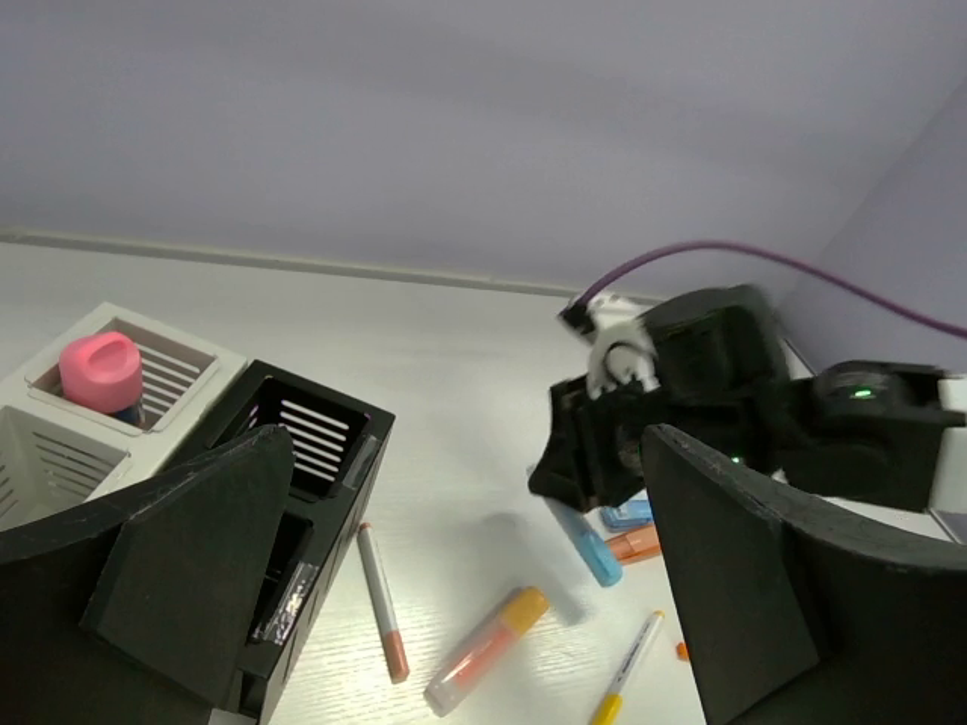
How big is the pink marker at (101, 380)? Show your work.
True span ≈ 4.5 cm
Edges: (101, 334), (101, 411)
Span in the image = 411 - 334 = 77 px
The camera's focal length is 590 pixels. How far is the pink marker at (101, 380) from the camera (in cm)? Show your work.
Distance from the camera = focal length × true span / span in the image = 590 × 4.5 / 77 = 34.5 cm
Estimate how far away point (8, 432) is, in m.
0.331
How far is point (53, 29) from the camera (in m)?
0.517
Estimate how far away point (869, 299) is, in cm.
88.9
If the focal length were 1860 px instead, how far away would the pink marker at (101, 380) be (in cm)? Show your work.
Distance from the camera = focal length × true span / span in the image = 1860 × 4.5 / 77 = 108.7 cm
